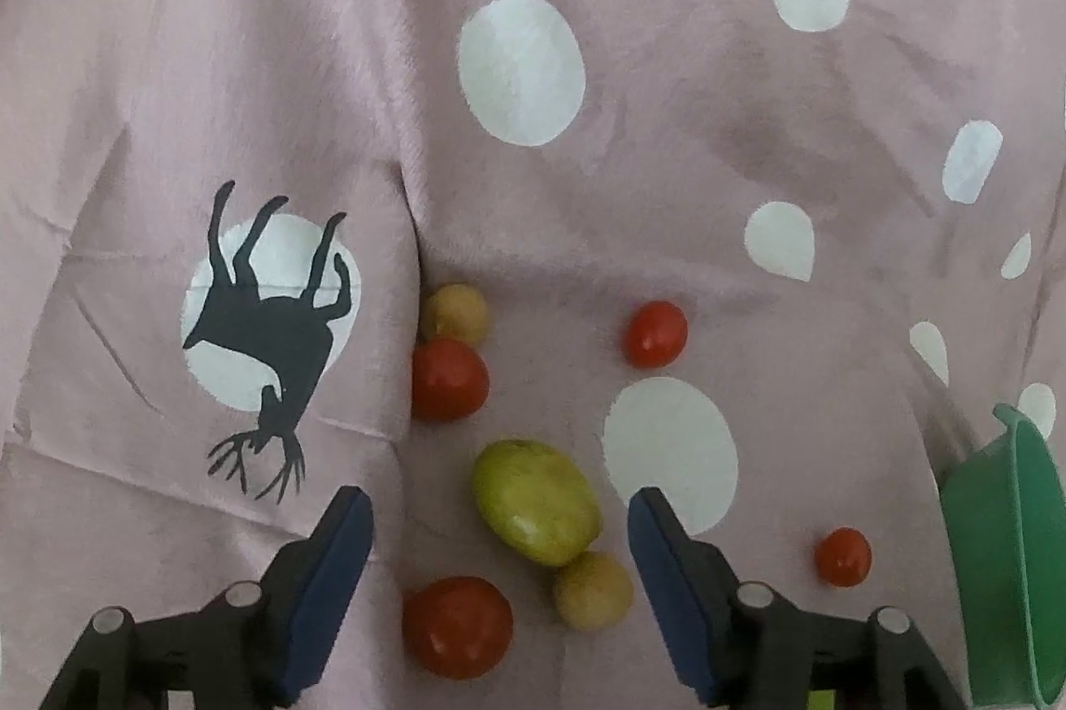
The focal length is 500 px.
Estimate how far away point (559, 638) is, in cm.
15.1
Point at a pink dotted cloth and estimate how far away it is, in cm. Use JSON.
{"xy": [589, 79], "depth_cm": 20.6}
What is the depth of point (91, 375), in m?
0.133
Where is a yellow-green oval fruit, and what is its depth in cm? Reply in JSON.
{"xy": [540, 504], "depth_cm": 14.0}
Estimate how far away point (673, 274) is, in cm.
20.9
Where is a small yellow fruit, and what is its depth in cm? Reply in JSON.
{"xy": [594, 589], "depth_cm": 14.1}
